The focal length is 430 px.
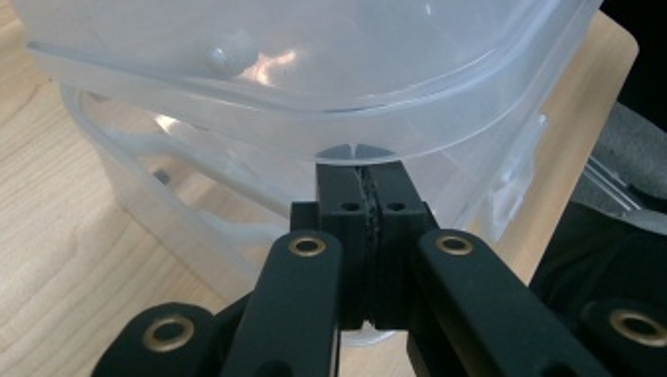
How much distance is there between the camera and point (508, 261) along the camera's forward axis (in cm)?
33.1

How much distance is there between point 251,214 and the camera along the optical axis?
0.940ft

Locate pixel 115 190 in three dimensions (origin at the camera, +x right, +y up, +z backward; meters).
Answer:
(-0.133, -0.001, -0.256)

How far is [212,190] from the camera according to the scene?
0.283 meters

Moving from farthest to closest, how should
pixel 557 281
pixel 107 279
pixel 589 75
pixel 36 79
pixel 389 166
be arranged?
pixel 589 75 > pixel 557 281 > pixel 36 79 > pixel 107 279 > pixel 389 166

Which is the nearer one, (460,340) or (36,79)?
(460,340)

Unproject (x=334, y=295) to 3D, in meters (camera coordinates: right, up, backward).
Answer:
(0.000, -0.016, -0.065)

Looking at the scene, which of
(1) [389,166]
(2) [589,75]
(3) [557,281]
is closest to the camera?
(1) [389,166]

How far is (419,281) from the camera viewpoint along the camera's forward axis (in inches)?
3.04

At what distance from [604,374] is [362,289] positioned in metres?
0.046

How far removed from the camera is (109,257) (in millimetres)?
248

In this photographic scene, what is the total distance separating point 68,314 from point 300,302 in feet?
0.736

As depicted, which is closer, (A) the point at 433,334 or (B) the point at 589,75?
(A) the point at 433,334

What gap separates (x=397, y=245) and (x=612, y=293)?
32.6cm

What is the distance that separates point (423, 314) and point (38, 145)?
278mm

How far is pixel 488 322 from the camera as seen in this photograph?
0.059 m

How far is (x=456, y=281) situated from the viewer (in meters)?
0.068

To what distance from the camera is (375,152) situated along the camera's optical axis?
0.122 meters

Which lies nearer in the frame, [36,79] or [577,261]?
[36,79]

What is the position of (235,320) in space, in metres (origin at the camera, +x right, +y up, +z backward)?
(-0.016, -0.021, -0.069)

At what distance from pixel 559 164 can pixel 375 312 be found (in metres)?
0.364

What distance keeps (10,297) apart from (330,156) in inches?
8.52

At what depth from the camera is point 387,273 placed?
0.288ft
